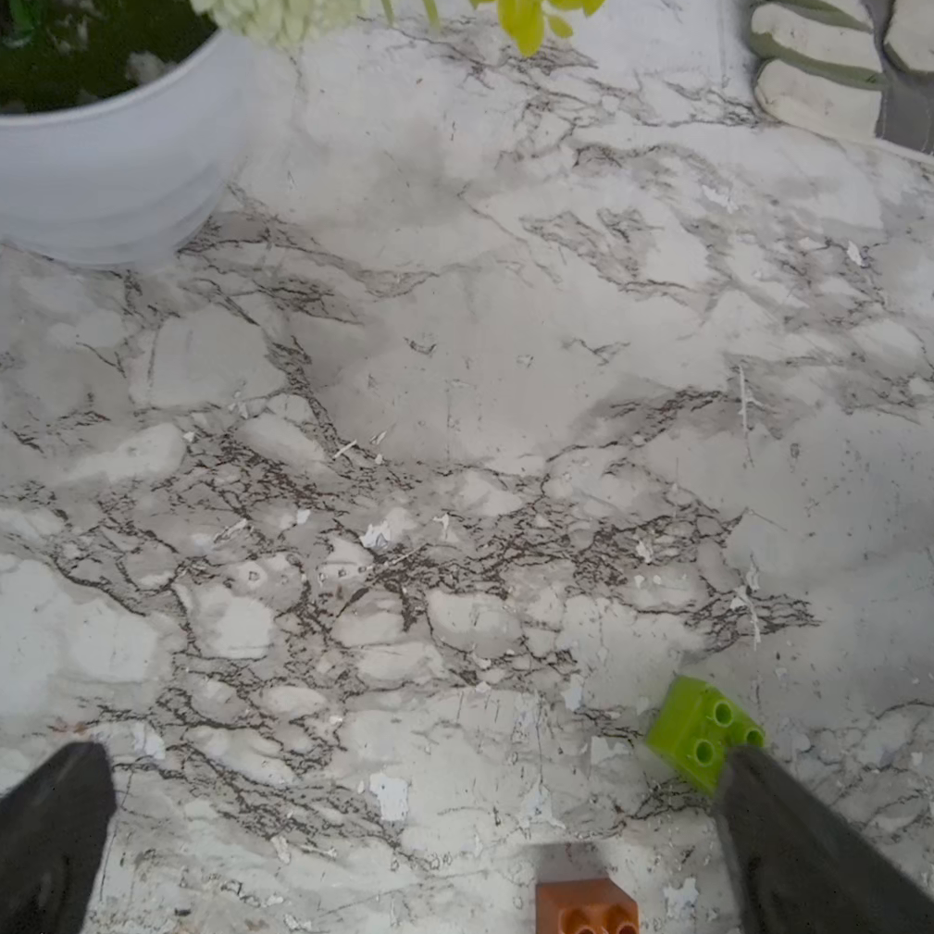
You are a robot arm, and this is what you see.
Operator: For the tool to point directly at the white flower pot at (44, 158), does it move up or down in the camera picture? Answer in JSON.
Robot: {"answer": "up"}
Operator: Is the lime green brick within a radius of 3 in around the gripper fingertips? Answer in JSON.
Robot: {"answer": false}
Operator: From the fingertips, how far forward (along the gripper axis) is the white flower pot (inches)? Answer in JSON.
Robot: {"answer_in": 3.7}
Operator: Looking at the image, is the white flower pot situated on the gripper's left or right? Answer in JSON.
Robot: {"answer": "left"}
